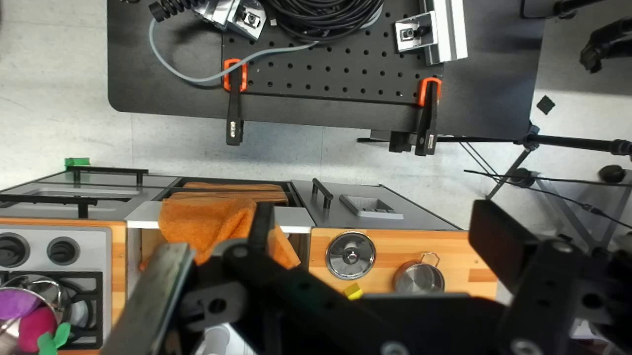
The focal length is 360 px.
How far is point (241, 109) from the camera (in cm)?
52.7
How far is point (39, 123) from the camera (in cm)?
124.7
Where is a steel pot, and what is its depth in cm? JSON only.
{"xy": [417, 279], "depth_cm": 79.0}
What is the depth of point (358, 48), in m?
0.535
